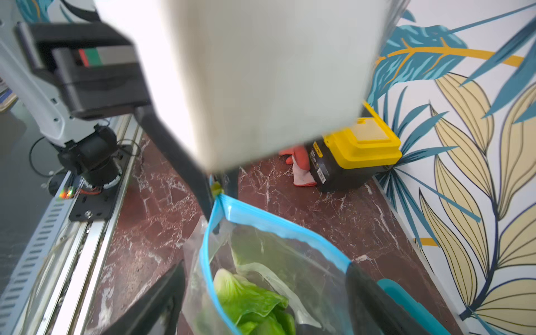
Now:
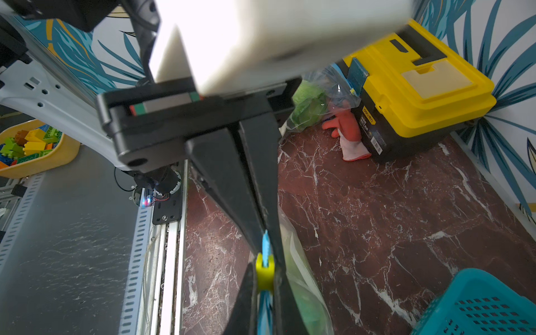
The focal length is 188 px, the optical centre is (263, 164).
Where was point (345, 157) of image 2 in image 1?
[295, 182]
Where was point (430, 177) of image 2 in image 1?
[358, 209]
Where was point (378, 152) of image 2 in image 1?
[322, 182]
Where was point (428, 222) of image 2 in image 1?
[355, 246]
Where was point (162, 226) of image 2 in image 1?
[82, 224]
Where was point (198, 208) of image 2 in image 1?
[136, 209]
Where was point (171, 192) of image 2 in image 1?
[105, 186]
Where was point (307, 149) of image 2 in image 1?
[263, 169]
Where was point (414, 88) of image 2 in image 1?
[352, 131]
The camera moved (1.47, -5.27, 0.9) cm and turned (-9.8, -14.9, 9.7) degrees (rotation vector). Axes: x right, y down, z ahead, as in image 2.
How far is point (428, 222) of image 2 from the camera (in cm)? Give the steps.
In image 1: (355, 246)
Lens distortion: small, but non-square pixels can throw off triangulation
Depth ≈ 40.1 cm
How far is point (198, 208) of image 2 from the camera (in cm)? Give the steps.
In image 1: (136, 209)
Lens distortion: small
Without the rotation = (136, 209) rotated by (9.8, 14.9, -9.7) degrees = (205, 187)
Shift in y = 187 - 208 = -21 px
Pixels from centre = 187 - 164 = 23 px
Depth = (focal length · move down - pixels from centre · move ahead) / shift = (188 · (-5.27) - 23 · 0.9) / (-21) = (-990.76 - 20.7) / (-21) = -1011.46 / (-21) = 48.2 cm
